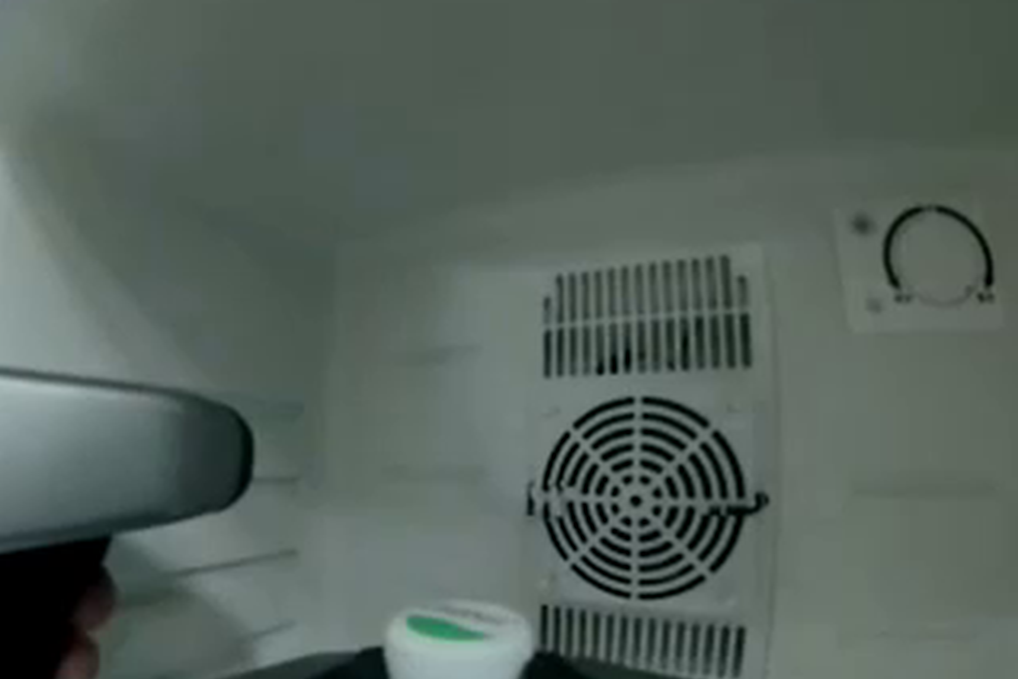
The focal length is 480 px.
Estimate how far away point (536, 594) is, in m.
0.201
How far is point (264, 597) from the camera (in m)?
0.232
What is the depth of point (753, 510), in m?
0.162
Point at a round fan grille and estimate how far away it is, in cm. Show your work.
Position in the image: (645, 501)
Opposite edges: (570, 425), (715, 570)
Apparent size = √((715 − 570)² + (570 − 425)²) = 205 px
Real size ≈ 8.1 cm
Depth = focal length × real size ÷ apparent size = 480 × 8.1 ÷ 205 = 19.0 cm
